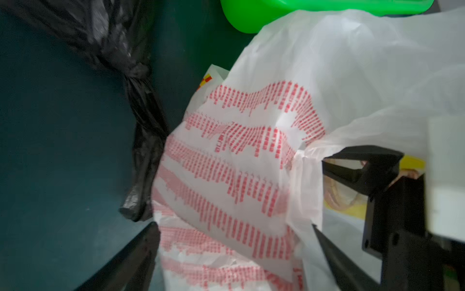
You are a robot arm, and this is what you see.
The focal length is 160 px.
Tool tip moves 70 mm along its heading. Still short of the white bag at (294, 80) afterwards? no
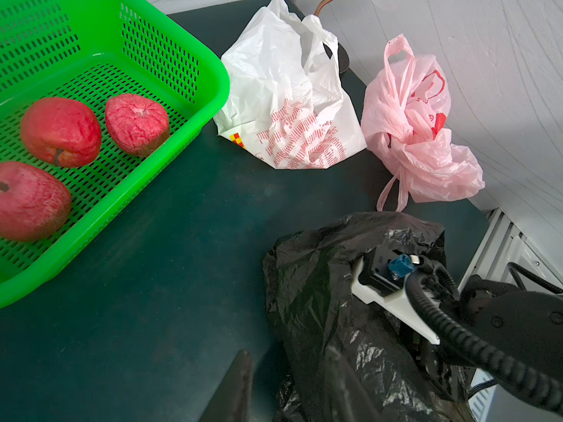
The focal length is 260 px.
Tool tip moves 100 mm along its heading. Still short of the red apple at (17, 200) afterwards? yes
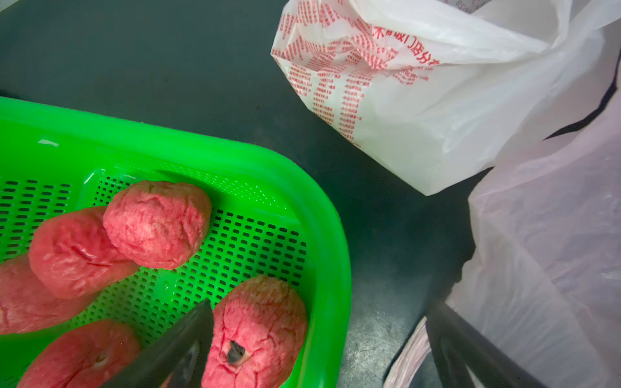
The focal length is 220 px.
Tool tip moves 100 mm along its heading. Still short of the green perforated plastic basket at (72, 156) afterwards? yes
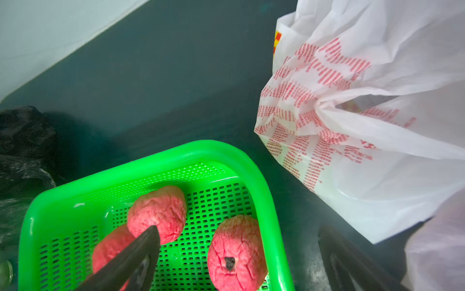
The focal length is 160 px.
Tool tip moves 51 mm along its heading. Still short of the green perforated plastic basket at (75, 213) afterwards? yes
